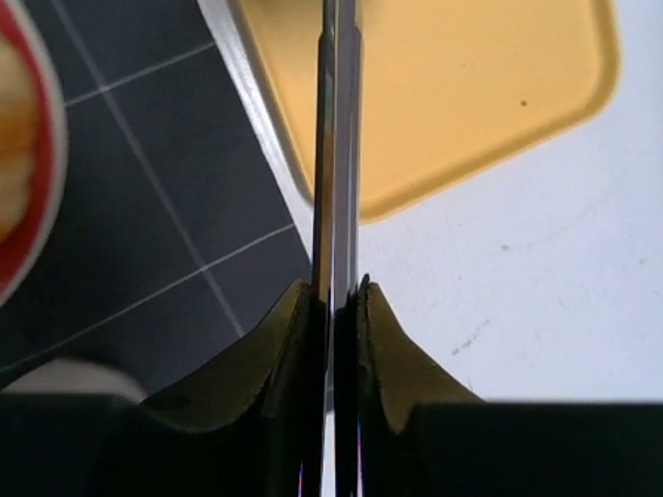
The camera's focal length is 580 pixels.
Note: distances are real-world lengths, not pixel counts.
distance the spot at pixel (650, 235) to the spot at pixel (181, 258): 335 millimetres.
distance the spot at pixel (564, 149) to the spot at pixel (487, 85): 76 millimetres.
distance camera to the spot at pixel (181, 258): 293 millimetres.
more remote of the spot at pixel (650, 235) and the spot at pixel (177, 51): The spot at pixel (650, 235).
